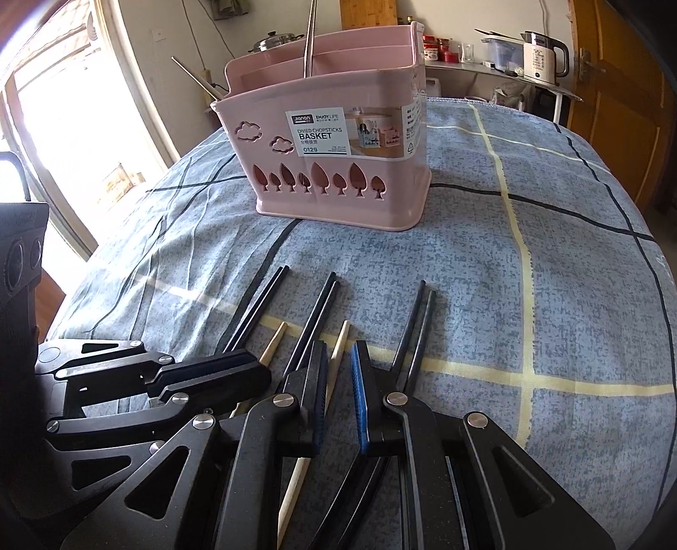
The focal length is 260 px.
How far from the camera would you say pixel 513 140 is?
244mm

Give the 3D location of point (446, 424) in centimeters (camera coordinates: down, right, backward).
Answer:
(4.4, 3.4, -6.8)

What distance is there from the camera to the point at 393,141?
12.8cm

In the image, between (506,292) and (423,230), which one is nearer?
(506,292)

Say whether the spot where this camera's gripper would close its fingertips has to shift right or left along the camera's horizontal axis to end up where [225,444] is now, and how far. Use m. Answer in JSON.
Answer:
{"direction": "left", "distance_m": 0.035}

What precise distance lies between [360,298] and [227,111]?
0.16 m

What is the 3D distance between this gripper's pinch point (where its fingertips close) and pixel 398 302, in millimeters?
44

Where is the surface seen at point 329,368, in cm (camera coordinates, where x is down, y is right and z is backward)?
(4.1, -0.4, -12.4)

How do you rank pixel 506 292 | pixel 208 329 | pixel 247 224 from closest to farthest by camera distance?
pixel 506 292 < pixel 208 329 < pixel 247 224

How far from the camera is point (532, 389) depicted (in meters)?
0.09

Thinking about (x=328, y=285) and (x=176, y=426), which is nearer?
(x=176, y=426)

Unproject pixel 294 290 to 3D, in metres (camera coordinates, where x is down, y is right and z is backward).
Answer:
(0.004, -0.026, -0.158)

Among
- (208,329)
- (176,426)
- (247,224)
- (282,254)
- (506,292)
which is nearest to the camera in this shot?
(176,426)

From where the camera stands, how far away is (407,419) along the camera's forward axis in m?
0.07

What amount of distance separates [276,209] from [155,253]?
0.13 metres

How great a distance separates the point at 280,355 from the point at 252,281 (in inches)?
2.38

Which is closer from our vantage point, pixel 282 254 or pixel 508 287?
pixel 508 287

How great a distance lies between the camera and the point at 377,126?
122 millimetres

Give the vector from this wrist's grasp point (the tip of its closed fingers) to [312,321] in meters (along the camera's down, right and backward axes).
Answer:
(-0.016, -0.014, -0.013)

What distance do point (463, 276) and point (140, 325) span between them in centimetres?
23.9

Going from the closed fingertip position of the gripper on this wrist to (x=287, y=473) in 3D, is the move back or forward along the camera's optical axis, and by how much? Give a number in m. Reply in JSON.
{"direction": "back", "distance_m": 0.034}

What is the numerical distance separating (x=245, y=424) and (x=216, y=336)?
0.10m

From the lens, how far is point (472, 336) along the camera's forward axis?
117 mm

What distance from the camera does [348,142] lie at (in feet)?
0.45

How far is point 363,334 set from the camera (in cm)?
13.3

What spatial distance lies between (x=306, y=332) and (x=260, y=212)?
5.36 inches

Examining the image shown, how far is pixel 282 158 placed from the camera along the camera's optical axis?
0.17m
